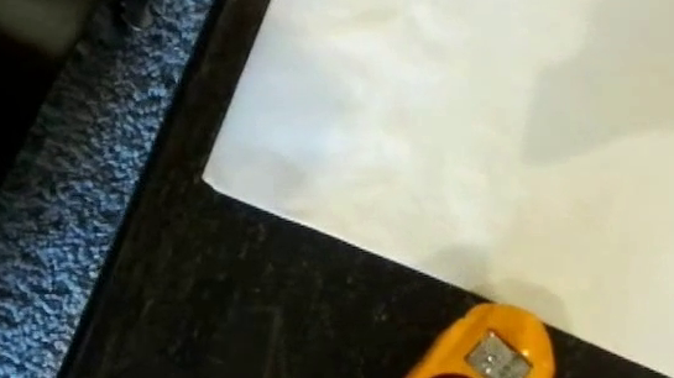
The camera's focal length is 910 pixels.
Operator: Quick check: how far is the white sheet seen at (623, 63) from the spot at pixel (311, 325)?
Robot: 0.104 m
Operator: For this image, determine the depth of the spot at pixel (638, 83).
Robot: 0.227 m
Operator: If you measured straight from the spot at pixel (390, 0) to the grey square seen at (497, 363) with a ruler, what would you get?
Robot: 0.094 m
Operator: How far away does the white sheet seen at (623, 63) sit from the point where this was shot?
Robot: 0.227 m
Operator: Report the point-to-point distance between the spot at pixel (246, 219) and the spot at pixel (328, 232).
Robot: 0.021 m
